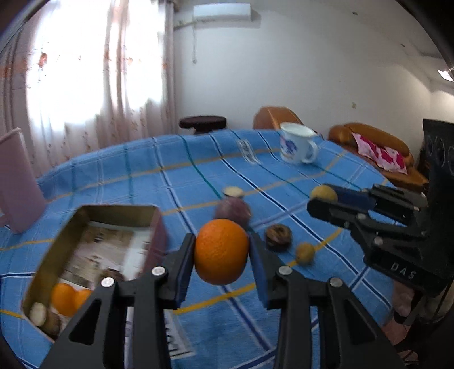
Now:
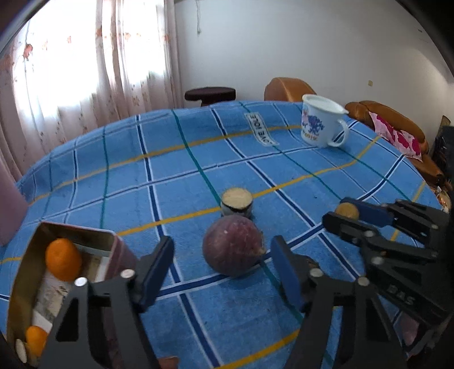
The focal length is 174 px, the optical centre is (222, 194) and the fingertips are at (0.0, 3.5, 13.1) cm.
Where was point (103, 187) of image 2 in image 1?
[127, 190]
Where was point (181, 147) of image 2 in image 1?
[188, 164]
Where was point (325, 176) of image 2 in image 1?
[297, 182]
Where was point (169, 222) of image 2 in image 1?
[187, 209]
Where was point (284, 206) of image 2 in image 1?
[265, 200]
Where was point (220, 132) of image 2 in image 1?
[217, 154]
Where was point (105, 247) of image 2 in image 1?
[145, 221]
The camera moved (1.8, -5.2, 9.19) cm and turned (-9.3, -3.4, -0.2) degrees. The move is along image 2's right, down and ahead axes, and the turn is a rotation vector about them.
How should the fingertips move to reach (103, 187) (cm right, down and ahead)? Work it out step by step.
In image 1: (127, 190)
Lens distortion: too large to triangulate
Depth by eye ≈ 23.5 cm
Right of the camera ≈ -19.3 cm
Down from the camera ≈ -1.0 cm
Offset = (right, down, depth) − fingertips = (-19.3, -1.0, 23.5) − (0.0, 3.5, 13.1) = (-19.3, -4.5, 10.4) cm
Between the fingers? no
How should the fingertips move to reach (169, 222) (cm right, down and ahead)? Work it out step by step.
In image 1: (187, 209)
Lens distortion: small
With the camera's turn undone = (187, 209) rotated by (9.3, 3.4, 0.2) degrees = (198, 181)
Parallax in y = 181 − 222 = -41 px
Pixels from centre = 181 − 194 = -13 px
Depth = (focal length × move down − pixels from centre × move ahead) / parallax = (174 × (-5.2) − (-13) × 9.19) / (-41) = (-904.8 − (-119.47)) / (-41) = -785.33 / (-41) = 19.2 cm
Right of the camera ≈ -6.0 cm
Down from the camera ≈ 3.2 cm
Offset = (right, down, depth) − fingertips = (-6.0, 3.2, 19.2) − (0.0, 3.5, 13.1) = (-6.0, -0.3, 6.1) cm
Between the fingers? no
